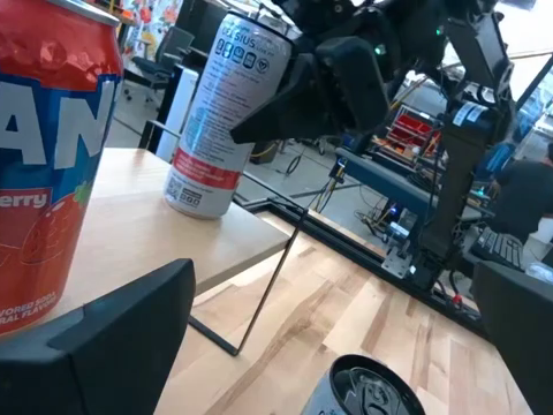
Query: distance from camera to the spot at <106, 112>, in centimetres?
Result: That's 13.6 centimetres.
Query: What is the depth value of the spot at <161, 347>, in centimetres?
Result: Roughly 8.9 centimetres.
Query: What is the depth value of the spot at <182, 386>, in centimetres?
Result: It's roughly 34.4 centimetres from the lens.
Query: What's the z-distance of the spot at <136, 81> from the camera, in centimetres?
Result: About 397.6 centimetres.
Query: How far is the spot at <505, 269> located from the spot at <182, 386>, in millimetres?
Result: 325 millimetres or so.
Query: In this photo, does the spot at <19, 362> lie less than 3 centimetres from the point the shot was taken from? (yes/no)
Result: No
